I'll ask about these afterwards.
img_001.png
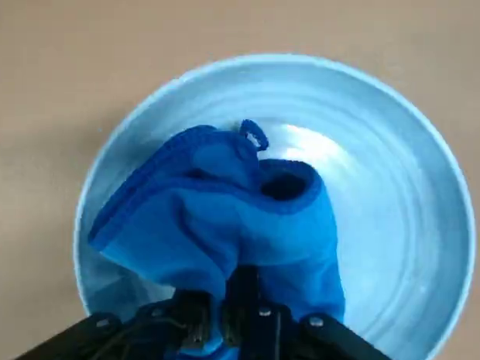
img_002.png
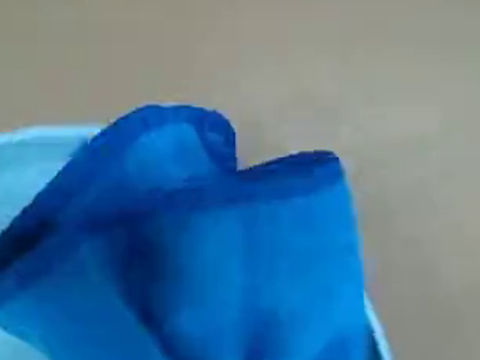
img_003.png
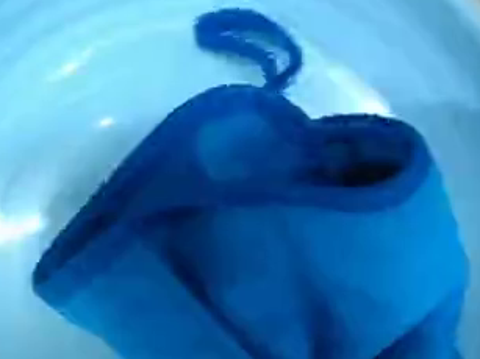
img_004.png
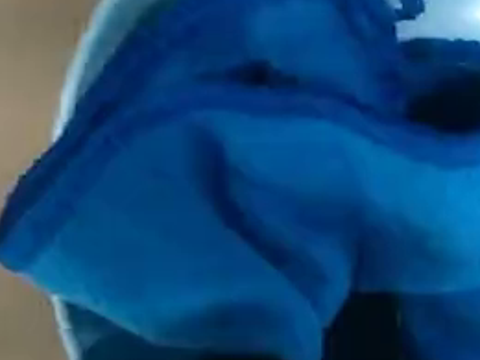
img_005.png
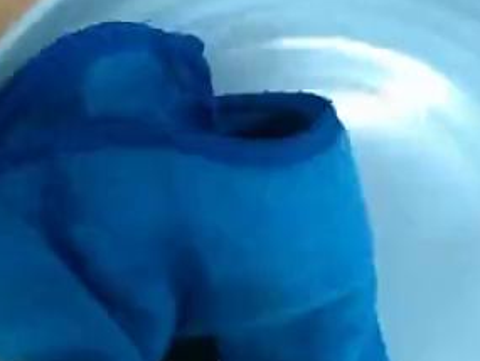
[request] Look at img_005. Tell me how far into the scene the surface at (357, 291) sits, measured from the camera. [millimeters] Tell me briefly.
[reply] Around 142 millimetres.
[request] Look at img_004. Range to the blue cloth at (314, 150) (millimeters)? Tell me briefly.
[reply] Depth: 128 millimetres.
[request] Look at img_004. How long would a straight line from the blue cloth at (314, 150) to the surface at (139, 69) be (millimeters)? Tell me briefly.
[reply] I'd say 40 millimetres.
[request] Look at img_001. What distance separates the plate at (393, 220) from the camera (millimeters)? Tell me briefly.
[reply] Its depth is about 162 millimetres.
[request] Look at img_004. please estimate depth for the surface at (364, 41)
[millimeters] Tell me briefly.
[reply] 140 millimetres.
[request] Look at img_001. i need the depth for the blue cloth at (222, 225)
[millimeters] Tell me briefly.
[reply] Maybe 132 millimetres.
